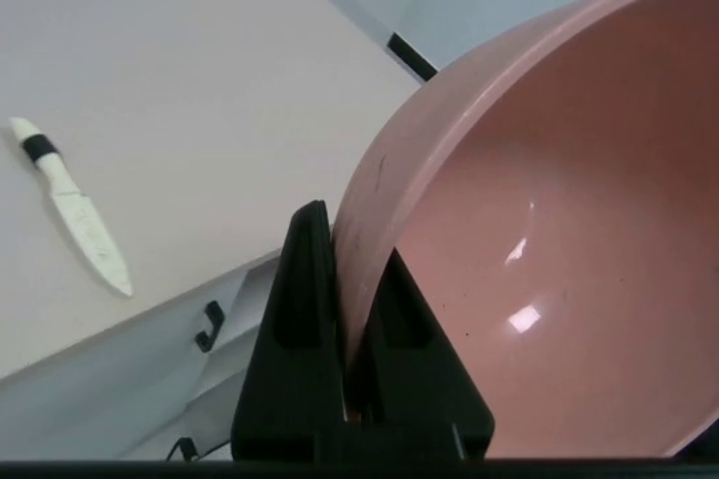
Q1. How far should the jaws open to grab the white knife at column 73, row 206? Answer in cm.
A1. Approx. 2.8 cm

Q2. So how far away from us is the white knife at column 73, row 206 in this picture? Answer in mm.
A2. Approx. 369 mm

